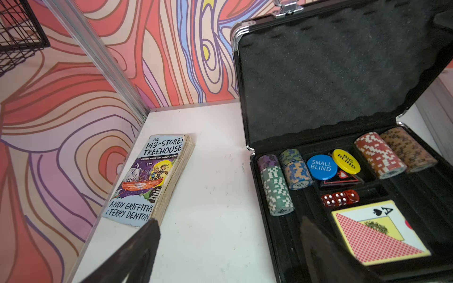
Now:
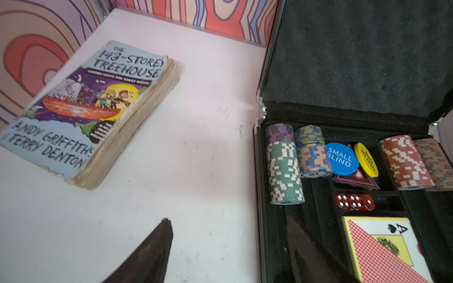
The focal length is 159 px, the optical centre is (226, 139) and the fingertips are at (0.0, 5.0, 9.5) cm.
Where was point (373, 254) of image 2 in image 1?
[363, 237]
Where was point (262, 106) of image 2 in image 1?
[248, 148]
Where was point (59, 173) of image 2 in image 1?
[137, 226]
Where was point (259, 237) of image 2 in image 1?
[269, 243]
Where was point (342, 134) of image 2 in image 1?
[318, 147]
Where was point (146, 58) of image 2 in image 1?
[172, 139]
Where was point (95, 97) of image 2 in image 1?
[148, 174]
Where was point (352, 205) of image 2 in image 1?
[338, 201]
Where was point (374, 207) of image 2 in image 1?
[359, 198]
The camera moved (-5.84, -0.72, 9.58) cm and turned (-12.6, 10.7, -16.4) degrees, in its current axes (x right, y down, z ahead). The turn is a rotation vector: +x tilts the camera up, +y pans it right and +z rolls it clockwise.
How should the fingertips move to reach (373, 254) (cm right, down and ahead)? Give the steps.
Same point in image 1: (363, 237)
Lens distortion: small
Corrected for the turn = (363, 237) rotated by (12.6, -10.7, 16.4) degrees = (286, 210)
Shift in x = 286 - 373 = -87 px
Pixels from centre = 286 - 226 = 60 px
Depth = (focal length · move right - pixels from centre · move ahead) / shift = (159 · (-5.84) - 60 · 9.58) / (-87) = (-928.56 - 574.8) / (-87) = -1503.36 / (-87) = 17.3 cm
Right of the camera ≈ 16.0 cm
Down from the camera ≈ 11.9 cm
From the fingertips = (right, down, depth) - fingertips = (16.0, 11.9, 17.3) - (0.0, 5.0, 9.5) = (16.0, 6.9, 7.8) cm
Between the fingers? no
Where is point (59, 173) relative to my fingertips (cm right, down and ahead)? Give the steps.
Same point in image 1: (137, 226)
Lens distortion: small
Corrected for the turn = (137, 226) rotated by (12.6, -10.7, 16.4) degrees = (84, 160)
Shift in x = 84 - 59 = 25 px
Pixels from centre = 84 - 226 = -142 px
Depth = (focal length · move right - pixels from centre · move ahead) / shift = (159 · (-5.84) - (-142) · 9.58) / 25 = (-928.56 - (-1360.36)) / 25 = 431.8 / 25 = 17.3 cm
Right of the camera ≈ -18.4 cm
Down from the camera ≈ 3.5 cm
From the fingertips = (right, down, depth) - fingertips = (-18.4, 3.5, 17.3) - (0.0, 5.0, 9.5) = (-18.4, -1.5, 7.8) cm
Between the fingers? no
